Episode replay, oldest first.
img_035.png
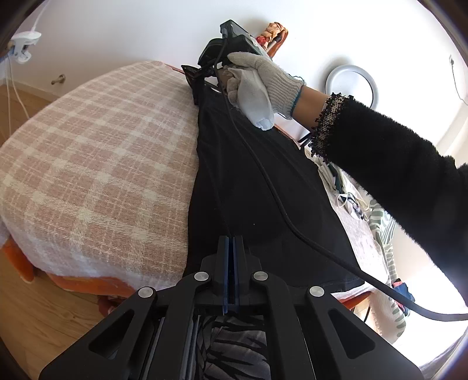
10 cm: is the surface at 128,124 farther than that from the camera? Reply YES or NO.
YES
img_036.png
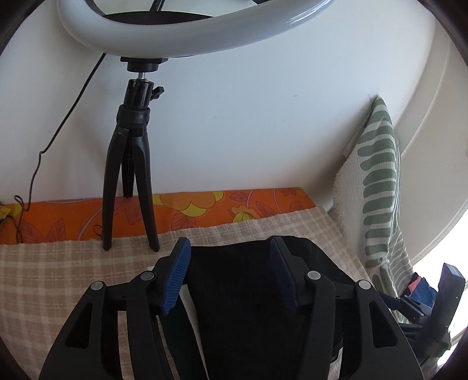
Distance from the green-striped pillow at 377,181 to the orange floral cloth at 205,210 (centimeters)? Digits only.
48.2
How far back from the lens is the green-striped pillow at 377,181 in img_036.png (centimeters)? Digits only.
39.3
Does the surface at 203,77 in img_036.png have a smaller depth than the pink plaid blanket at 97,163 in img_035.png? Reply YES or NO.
NO
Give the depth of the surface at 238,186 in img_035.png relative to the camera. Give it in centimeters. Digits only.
21.4
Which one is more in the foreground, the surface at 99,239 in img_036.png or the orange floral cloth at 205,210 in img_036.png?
surface at 99,239 in img_036.png
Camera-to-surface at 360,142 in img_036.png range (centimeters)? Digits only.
41.3
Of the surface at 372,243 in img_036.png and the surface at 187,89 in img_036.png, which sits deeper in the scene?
surface at 372,243 in img_036.png
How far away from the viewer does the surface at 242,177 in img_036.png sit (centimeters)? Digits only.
37.5
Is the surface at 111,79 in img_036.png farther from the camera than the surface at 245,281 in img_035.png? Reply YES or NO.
YES
